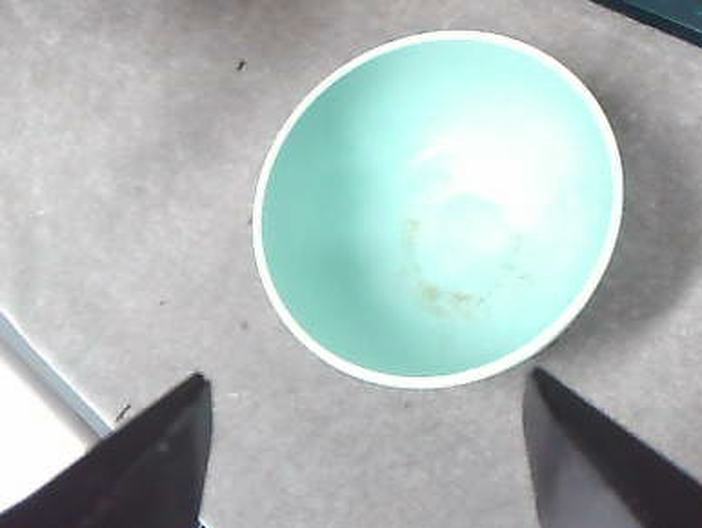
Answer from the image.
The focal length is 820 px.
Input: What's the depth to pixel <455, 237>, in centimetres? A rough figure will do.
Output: Close to 31 cm.
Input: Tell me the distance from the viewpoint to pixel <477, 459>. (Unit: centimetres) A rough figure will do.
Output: That's 29 cm.
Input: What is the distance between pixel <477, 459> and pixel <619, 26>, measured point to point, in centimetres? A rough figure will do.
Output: ~17 cm
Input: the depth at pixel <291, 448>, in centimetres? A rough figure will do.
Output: Close to 31 cm.
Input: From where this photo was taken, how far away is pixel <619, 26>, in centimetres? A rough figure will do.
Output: Pixel <619, 26> sits about 31 cm away.
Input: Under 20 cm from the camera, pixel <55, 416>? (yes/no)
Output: No
